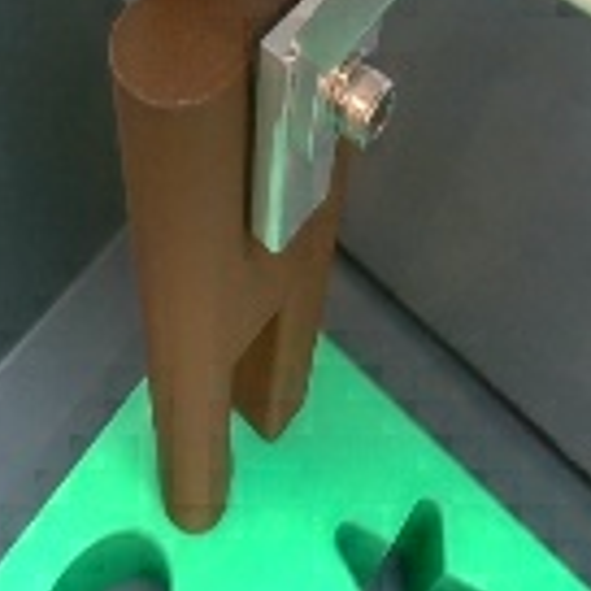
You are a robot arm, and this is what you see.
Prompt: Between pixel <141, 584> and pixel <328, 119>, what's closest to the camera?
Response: pixel <328, 119>

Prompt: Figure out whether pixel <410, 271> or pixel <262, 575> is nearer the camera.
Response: pixel <262, 575>

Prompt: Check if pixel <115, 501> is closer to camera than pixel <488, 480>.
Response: yes

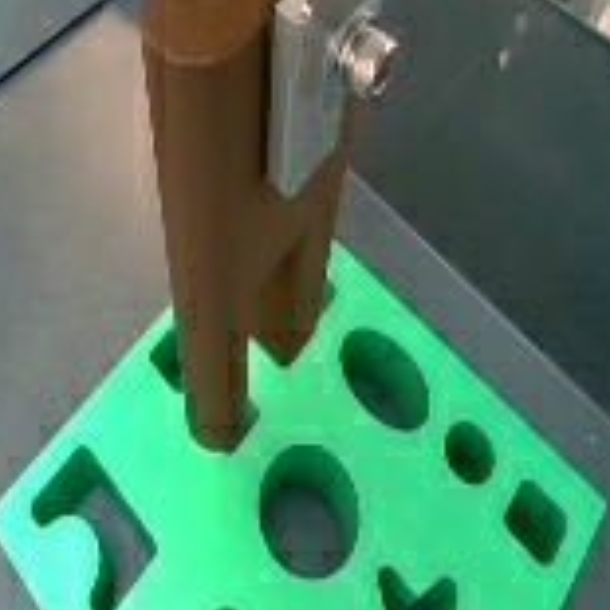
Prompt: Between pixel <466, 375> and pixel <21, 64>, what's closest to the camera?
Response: pixel <466, 375>

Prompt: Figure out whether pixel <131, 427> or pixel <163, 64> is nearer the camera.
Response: pixel <163, 64>

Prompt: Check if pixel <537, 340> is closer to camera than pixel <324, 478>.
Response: no

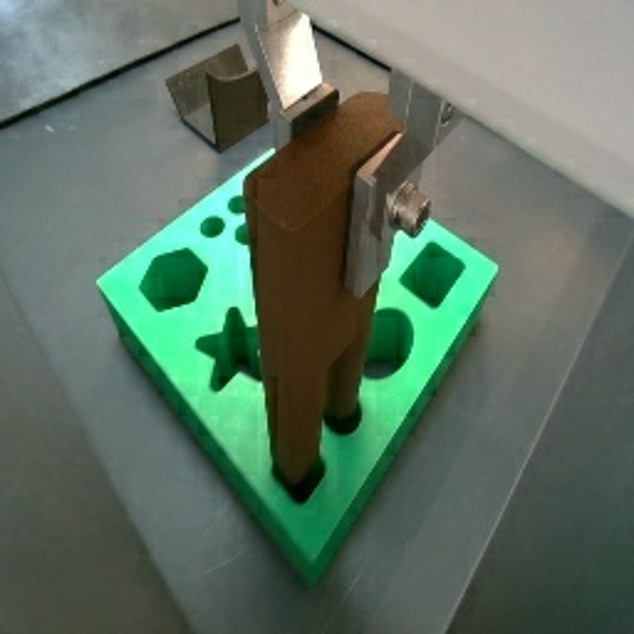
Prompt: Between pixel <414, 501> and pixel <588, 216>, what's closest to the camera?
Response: pixel <414, 501>

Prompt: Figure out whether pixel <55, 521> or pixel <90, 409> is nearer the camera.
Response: pixel <55, 521>

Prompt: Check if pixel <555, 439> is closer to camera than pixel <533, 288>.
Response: yes

